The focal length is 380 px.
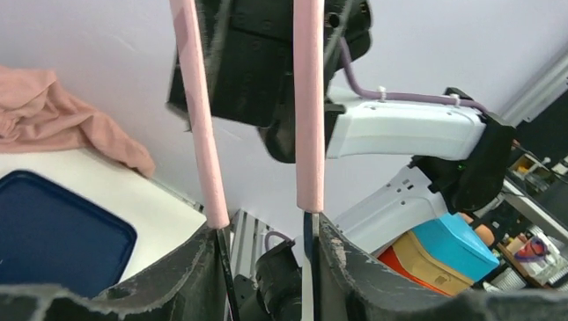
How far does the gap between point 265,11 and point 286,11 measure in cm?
1.2

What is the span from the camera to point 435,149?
41.1 centimetres

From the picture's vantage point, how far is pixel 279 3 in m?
0.209

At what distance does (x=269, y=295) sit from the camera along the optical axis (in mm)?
481

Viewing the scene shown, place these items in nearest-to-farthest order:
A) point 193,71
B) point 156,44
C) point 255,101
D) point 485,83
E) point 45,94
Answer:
point 193,71
point 255,101
point 45,94
point 156,44
point 485,83

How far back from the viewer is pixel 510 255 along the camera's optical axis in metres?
2.831

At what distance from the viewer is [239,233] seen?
74.9cm

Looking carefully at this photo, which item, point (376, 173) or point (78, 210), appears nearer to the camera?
point (78, 210)

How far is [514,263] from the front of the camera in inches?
111.24

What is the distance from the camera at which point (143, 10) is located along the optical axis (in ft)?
2.187

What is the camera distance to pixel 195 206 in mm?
765

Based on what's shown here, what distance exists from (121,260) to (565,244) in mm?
998

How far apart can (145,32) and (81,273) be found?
0.436 metres

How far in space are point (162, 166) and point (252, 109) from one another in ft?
2.013

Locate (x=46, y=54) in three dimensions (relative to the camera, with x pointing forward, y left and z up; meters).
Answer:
(0.689, 0.439, 0.197)

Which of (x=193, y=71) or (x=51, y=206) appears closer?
(x=193, y=71)

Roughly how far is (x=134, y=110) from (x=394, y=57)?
508mm

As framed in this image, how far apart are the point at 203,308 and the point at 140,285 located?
16 mm

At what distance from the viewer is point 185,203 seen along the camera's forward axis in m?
0.722

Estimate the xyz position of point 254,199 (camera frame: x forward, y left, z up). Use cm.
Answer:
(82.5, 6.4, -8.4)

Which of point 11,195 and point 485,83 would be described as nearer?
point 11,195

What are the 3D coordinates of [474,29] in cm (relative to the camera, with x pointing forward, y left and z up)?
(70.4, -34.6, 23.9)

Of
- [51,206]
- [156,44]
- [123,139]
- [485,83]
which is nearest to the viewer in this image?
[51,206]
